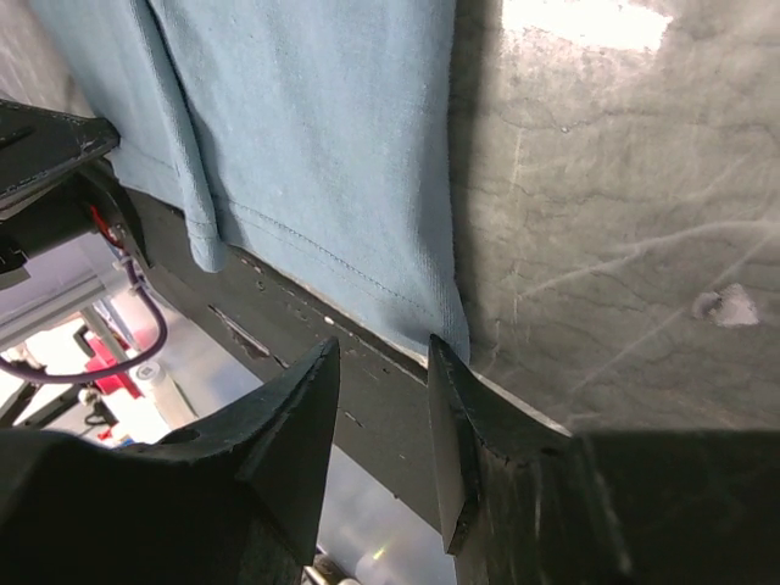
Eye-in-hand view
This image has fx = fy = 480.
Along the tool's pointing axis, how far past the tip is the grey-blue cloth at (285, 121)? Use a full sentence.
The forward distance from the fingertips along the gripper's pointing direction to the grey-blue cloth at (285, 121) is 42 millimeters.
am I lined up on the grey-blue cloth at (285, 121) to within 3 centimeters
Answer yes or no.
No.
